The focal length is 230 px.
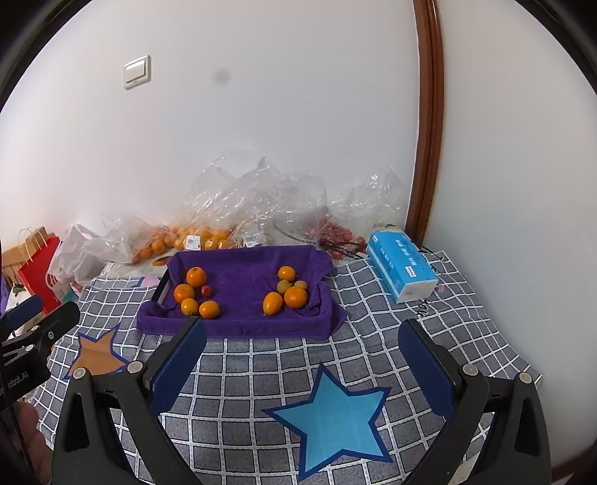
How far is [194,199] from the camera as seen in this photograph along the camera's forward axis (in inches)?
20.23

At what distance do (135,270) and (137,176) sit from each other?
0.890 ft

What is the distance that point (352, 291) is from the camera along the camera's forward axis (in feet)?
1.414

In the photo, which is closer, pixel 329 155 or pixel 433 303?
pixel 433 303

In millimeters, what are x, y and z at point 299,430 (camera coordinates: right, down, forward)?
(-5, 217, 223)

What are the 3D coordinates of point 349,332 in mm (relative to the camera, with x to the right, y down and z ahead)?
(74, 126, 351)

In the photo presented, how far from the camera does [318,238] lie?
1.707ft

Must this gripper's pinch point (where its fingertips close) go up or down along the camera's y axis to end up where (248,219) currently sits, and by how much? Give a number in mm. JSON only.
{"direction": "up", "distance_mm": 116}

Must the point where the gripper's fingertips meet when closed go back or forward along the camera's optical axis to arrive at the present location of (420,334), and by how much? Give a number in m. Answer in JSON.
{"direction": "back", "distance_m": 0.043}

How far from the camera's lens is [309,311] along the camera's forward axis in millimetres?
386

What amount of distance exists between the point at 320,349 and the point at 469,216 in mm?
470

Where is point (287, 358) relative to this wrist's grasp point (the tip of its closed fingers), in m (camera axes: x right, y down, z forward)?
(-0.025, 0.119, 0.190)

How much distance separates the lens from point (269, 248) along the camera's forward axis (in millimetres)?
498

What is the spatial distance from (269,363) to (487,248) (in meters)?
0.511

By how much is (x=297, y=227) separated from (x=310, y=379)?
31.5 cm

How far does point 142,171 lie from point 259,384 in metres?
0.616

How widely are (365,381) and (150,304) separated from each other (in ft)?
1.253

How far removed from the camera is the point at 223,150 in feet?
1.713

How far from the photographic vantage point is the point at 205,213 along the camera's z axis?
1.766 feet

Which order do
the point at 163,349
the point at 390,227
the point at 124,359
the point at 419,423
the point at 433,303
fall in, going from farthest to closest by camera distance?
the point at 390,227
the point at 433,303
the point at 124,359
the point at 419,423
the point at 163,349

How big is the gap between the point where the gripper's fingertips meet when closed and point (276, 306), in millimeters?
259

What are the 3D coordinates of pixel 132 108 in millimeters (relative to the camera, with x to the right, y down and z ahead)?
(-461, -393, 395)

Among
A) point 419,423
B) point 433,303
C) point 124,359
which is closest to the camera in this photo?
point 419,423

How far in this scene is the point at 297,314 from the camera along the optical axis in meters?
0.377

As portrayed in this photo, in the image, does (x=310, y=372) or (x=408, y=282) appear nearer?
(x=310, y=372)

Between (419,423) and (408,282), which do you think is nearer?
(419,423)

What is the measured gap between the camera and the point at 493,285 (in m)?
0.384
